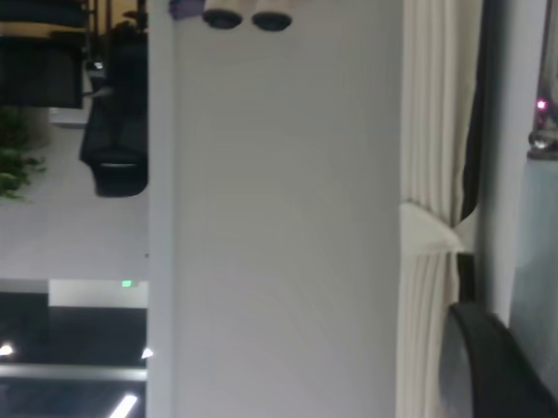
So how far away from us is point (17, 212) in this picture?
472.8 cm

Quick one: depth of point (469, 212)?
116.9 cm

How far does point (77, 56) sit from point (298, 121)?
167.2 cm

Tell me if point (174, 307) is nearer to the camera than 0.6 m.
Nope

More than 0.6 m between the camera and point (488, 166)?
Yep

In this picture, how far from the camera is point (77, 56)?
270.8 cm

